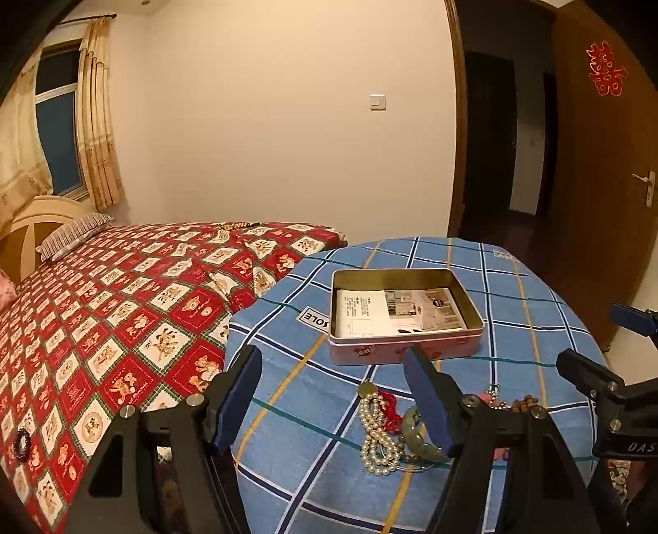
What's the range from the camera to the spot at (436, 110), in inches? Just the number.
41.3
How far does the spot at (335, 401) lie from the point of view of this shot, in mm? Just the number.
251
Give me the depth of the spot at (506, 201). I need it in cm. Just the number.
245.6
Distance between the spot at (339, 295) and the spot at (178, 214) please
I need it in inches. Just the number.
85.9
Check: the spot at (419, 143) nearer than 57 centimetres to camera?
nope
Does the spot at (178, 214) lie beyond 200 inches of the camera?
nope
